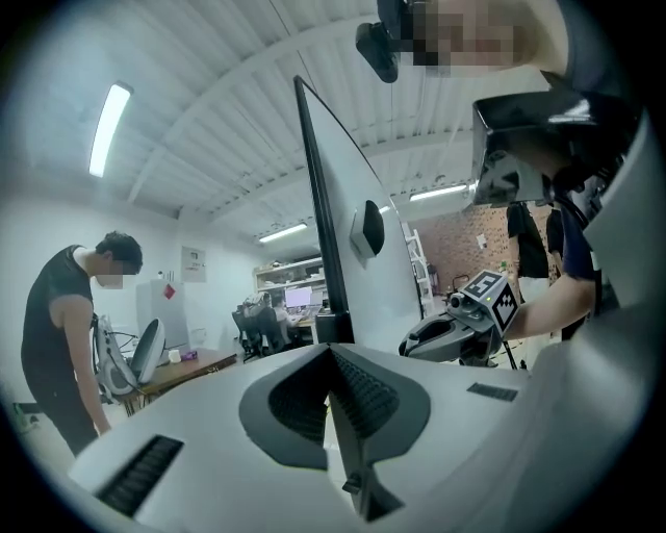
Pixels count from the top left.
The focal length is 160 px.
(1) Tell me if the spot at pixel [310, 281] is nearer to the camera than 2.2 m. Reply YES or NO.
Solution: NO.
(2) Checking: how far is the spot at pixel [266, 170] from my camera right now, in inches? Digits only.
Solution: 80.9
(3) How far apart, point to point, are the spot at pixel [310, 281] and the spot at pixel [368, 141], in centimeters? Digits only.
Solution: 296.2
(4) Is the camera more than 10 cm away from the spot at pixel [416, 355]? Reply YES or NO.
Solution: YES.
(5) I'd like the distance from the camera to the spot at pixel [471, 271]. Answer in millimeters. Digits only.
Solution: 3289
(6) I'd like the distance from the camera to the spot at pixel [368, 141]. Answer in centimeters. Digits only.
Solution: 176.1
